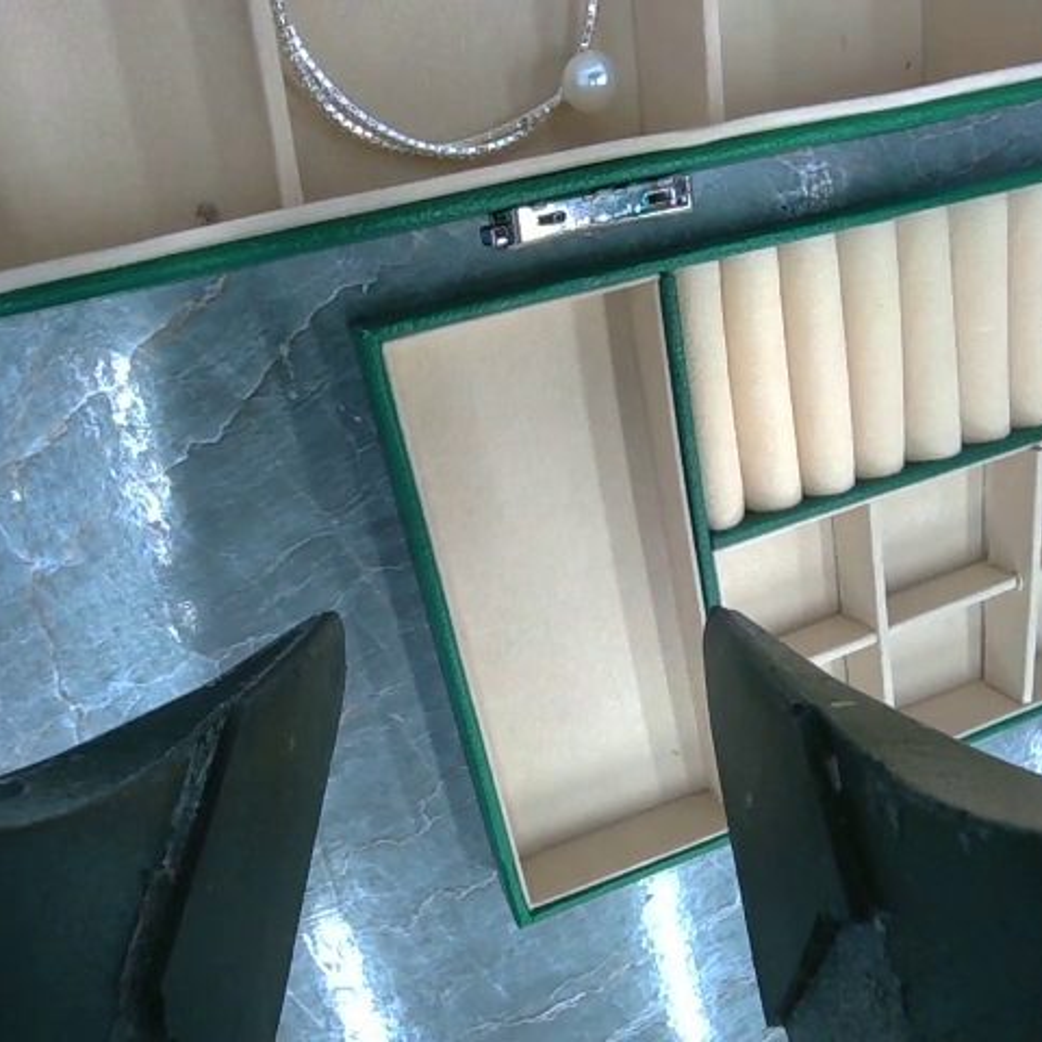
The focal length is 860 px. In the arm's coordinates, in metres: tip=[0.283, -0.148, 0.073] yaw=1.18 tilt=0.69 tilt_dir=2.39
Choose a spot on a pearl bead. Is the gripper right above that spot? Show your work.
Pearl bead: at (589, 77)
Spot straight below the gripper: (455, 546)
Error right in the image ≈ 0.027 m
Error up in the image ≈ 0.101 m
Image right, in the arm's axes = (cos(yaw), sin(yaw)) = (cos(1.18), sin(1.18)) = (0.381, 0.925)
Image up, in the arm's axes = (-sin(yaw), cos(yaw)) = (-0.925, 0.381)
Move = error right × image right + error up × image up = 0.027 × (0.381, 0.925) + 0.101 × (-0.925, 0.381) = (-0.083, 0.063) m
New position = tip + move = (0.283, -0.148) + (-0.083, 0.063) = (0.200, -0.085) m
Length of the move = √((-0.083)² + 0.063²) = 0.104 m
Lined up (within 0.02 m)? 0.104 ≥ 0.02, so no
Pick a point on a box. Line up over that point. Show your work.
Box: at (834, 428)
Spot straight below the gripper: (455, 546)
Error right in the image ≈ 0.092 m
Error up in the image ≈ 0.026 m
Image right, in the arm's axes = (cos(yaw), sin(yaw)) = (cos(1.18), sin(1.18)) = (0.381, 0.925)
Image up, in the arm's axes = (-sin(yaw), cos(yaw)) = (-0.925, 0.381)
Move = error right × image right + error up × image up = 0.092 × (0.381, 0.925) + 0.026 × (-0.925, 0.381) = (0.011, 0.095) m
New position = tip + move = (0.283, -0.148) + (0.011, 0.095) = (0.294, -0.053) m
Length of the move = √(0.011² + 0.095²) = 0.096 m
Lined up already (within 0.02 m)? 0.096 ≥ 0.02, so no
